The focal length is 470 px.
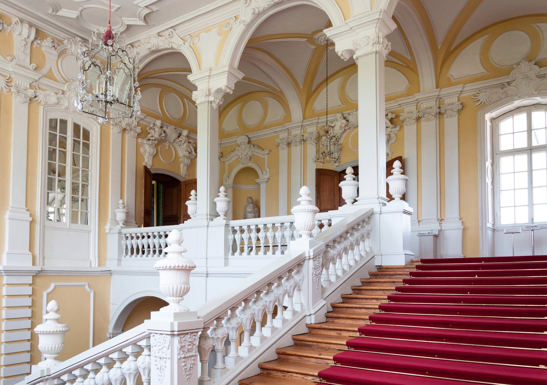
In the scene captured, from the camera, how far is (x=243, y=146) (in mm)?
13602

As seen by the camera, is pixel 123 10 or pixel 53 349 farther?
pixel 123 10

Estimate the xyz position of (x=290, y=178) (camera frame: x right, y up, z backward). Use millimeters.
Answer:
(452, 369, -12547)

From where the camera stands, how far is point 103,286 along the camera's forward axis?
9.98 m

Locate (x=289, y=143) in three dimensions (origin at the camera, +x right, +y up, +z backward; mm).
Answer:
(421, 1312, -12656)

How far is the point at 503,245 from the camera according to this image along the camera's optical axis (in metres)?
9.77

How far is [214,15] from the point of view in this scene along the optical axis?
9.08m

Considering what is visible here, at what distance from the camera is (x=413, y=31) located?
375 inches

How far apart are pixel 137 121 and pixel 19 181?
3322mm

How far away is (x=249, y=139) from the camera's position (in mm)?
13562

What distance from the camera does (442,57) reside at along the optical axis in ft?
33.3

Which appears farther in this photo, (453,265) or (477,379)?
(453,265)

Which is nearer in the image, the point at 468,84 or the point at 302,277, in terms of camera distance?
the point at 302,277

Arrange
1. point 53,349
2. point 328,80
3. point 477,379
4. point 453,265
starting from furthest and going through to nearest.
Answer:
point 328,80 → point 453,265 → point 53,349 → point 477,379

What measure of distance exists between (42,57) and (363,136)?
6.66 meters

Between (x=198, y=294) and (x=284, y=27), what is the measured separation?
18.3ft

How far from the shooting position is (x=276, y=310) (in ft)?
35.3

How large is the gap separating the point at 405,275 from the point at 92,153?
7.28 metres

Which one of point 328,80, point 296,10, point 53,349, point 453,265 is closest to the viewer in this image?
point 53,349

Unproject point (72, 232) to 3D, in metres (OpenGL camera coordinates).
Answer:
(-4.12, -0.82, -9.61)

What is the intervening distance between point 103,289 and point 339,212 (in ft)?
19.3

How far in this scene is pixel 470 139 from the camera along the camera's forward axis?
9.89 m

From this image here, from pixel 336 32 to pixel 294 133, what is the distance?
17.7ft
